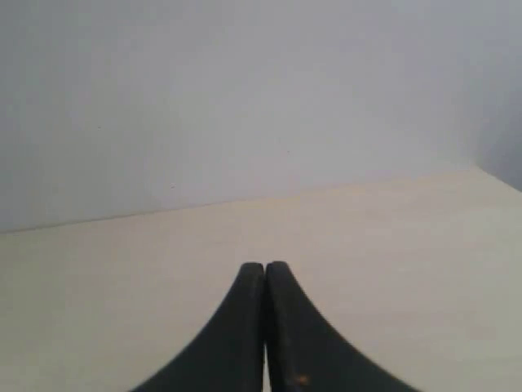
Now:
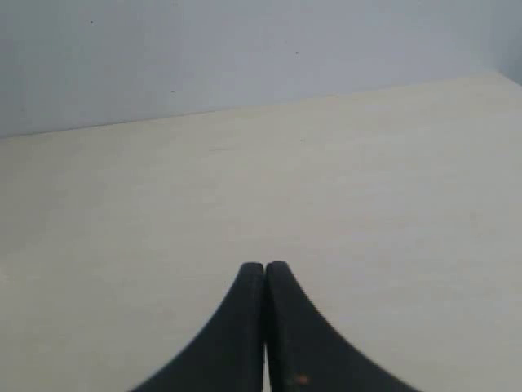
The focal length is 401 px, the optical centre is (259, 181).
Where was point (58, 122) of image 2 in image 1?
[62, 216]
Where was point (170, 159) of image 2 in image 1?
[169, 253]
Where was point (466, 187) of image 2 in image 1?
[458, 283]
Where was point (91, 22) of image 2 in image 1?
[102, 125]
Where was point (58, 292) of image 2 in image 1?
out of view
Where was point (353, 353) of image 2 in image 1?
on the gripper
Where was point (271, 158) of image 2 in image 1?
[268, 251]
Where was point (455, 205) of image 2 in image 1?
[449, 302]
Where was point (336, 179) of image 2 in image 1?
[332, 273]
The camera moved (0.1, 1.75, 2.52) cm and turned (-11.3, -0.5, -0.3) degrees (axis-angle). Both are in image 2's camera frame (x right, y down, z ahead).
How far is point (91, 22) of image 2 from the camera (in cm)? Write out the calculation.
Same point in image 1: (102, 125)
Lens distortion: small
With the camera's turn undone = (102, 125) rotated by (11.3, 0.5, 0.3) degrees = (99, 40)
Shift in y = 40 - 22 = 18 px
Pixels from centre = 40 - 181 = -141 px
Depth = (focal length × move down - pixels from centre × move ahead) / shift = (401 × 1.75 - (-141) × 2.52) / 18 = (701.75 - (-355.32)) / 18 = 1057.07 / 18 = 58.7 cm
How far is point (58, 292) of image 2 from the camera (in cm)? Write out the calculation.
Same point in image 1: out of view, so can't triangulate
Depth ≈ 37.7 cm
